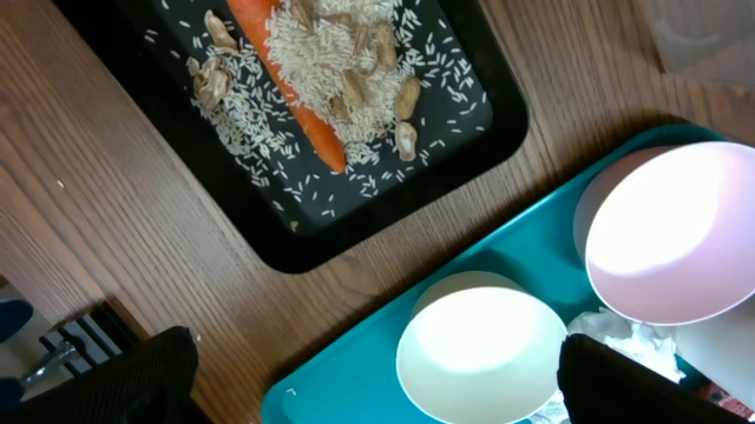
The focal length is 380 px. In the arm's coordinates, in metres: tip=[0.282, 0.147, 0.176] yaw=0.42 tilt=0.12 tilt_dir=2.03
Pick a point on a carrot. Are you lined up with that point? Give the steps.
Carrot: at (300, 112)
Spot straight below the gripper: (378, 175)
Error right in the picture: about -0.048 m
Error up in the picture: about 0.044 m
Picture right, in the arm's axes = (cos(yaw), sin(yaw)) = (cos(0.42), sin(0.42)) = (0.913, 0.408)
Picture up, in the arm's axes = (-sin(yaw), cos(yaw)) = (-0.408, 0.913)
Move = error right * picture right + error up * picture up = -0.048 * (0.913, 0.408) + 0.044 * (-0.408, 0.913) = (-0.062, 0.021) m
Goal = tip + move = (0.282, 0.147) + (-0.062, 0.021) = (0.220, 0.168) m
Distance to move = sqrt((-0.062)^2 + 0.021^2) = 0.065 m
Lined up (within 0.02 m)? 0.065 >= 0.02, so no
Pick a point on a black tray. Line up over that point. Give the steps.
Black tray: at (454, 140)
Spot straight below the gripper: (378, 175)
Error right in the picture: about 0.050 m
Error up in the picture: about 0.025 m
Picture right, in the arm's axes = (cos(yaw), sin(yaw)) = (cos(0.42), sin(0.42)) = (0.913, 0.408)
Picture up, in the arm's axes = (-sin(yaw), cos(yaw)) = (-0.408, 0.913)
Move = error right * picture right + error up * picture up = 0.050 * (0.913, 0.408) + 0.025 * (-0.408, 0.913) = (0.035, 0.043) m
Goal = tip + move = (0.282, 0.147) + (0.035, 0.043) = (0.317, 0.190) m
Distance to move = sqrt(0.035^2 + 0.043^2) = 0.055 m
Lined up to begin with (within 0.02 m)? 0.055 >= 0.02, so no
